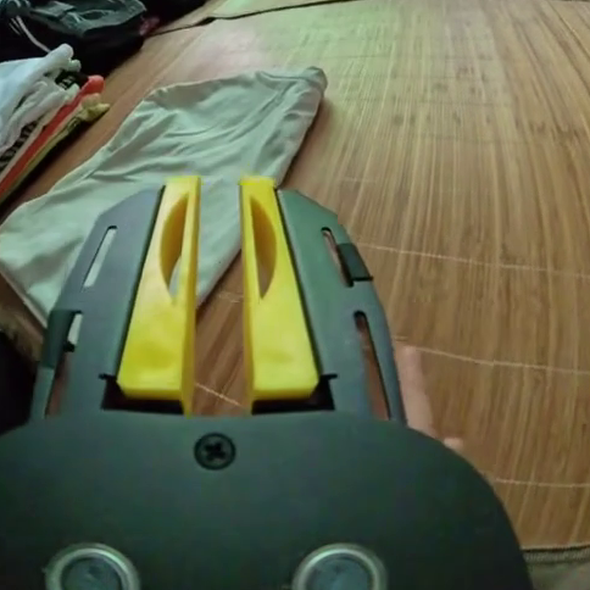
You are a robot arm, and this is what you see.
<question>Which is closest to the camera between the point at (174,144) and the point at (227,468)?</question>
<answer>That's the point at (227,468).</answer>
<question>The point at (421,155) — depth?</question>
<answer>12.0 in from the camera.</answer>
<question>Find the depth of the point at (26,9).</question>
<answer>About 21.5 in.</answer>
